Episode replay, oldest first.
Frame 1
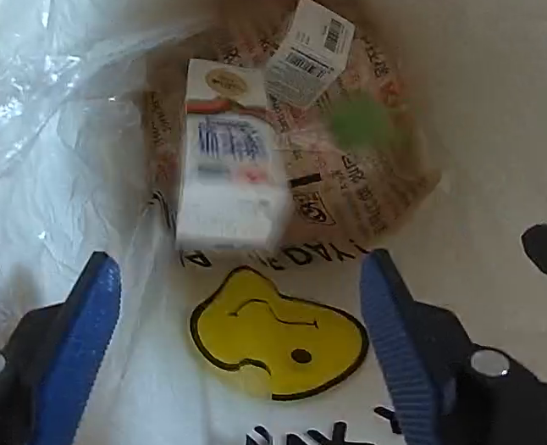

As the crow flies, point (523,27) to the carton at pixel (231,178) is 150mm.
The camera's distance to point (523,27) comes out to 198mm.
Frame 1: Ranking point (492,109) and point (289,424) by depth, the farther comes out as point (492,109).
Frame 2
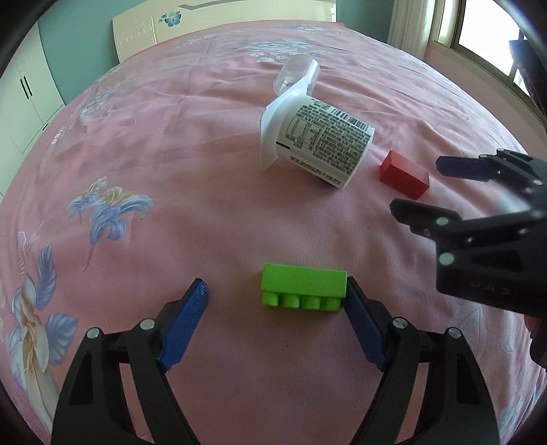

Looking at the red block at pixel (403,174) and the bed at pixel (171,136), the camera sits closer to the red block.
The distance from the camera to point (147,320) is 70mm.
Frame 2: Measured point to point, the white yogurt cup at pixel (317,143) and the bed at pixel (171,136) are 160mm apart.
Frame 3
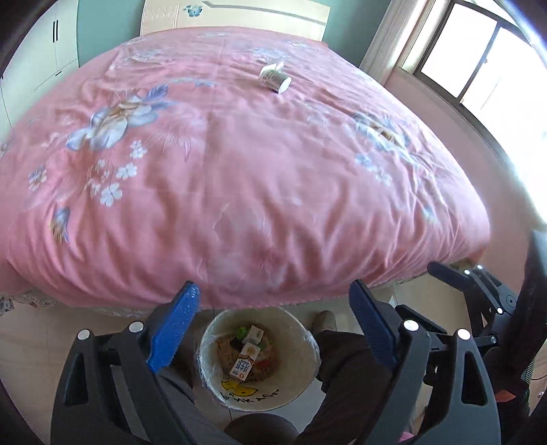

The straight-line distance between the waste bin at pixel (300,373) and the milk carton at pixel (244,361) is 198mm.
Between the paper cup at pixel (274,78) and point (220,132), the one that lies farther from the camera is the paper cup at pixel (274,78).
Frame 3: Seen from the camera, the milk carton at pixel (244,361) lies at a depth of 508mm.
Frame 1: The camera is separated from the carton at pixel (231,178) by 239mm.
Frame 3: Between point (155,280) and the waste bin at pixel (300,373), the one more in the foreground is point (155,280).
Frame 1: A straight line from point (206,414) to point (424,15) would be 238mm long.
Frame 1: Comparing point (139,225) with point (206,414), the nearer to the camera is point (206,414).
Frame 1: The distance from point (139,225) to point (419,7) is 195mm.
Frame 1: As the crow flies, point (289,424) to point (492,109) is 194mm.
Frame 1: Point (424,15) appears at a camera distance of 274mm.
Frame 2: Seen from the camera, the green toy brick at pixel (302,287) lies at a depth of 98mm.
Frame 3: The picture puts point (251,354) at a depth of 529mm.
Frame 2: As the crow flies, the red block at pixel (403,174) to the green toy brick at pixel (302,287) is 115mm.
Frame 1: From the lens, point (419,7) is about 272mm away.
